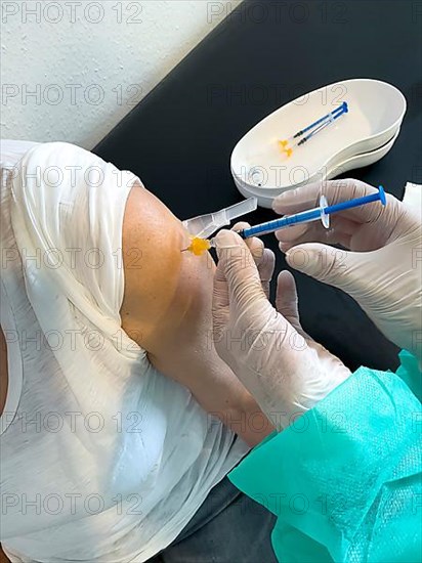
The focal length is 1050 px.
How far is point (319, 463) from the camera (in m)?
0.746
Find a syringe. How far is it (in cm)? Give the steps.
Pixel: (295, 218)
Endpoints: (184, 249), (383, 193)
Size in pixels = √((383 − 184)² + (249 − 193)²) = 207 px
True size ≈ 15.0 cm
Depth = focal length × true size ÷ size in pixels = 1050 × 15.0 ÷ 207 = 76.1 cm
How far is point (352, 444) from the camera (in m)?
0.740
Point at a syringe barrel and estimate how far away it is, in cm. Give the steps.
Pixel: (282, 223)
Endpoints: (240, 234), (321, 211)
Size in pixels = √((321 − 240)² + (234 − 211)²) = 84 px
True size ≈ 6.1 cm
Depth = focal length × true size ÷ size in pixels = 1050 × 6.1 ÷ 84 = 76.2 cm
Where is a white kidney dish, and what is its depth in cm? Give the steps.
Pixel: (327, 144)
Endpoints: (235, 177), (405, 99)
Size in pixels = √((405 − 235)² + (177 − 99)²) = 187 px
True size ≈ 18.2 cm
Depth = focal length × true size ÷ size in pixels = 1050 × 18.2 ÷ 187 = 102.2 cm
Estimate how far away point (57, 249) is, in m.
0.757
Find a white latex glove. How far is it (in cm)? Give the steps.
Pixel: (266, 337)
Endpoints: (217, 234), (305, 410)
Size in pixels = √((305 − 217)² + (410 − 234)²) = 197 px
True size ≈ 14.5 cm
Depth = focal length × true size ÷ size in pixels = 1050 × 14.5 ÷ 197 = 77.3 cm
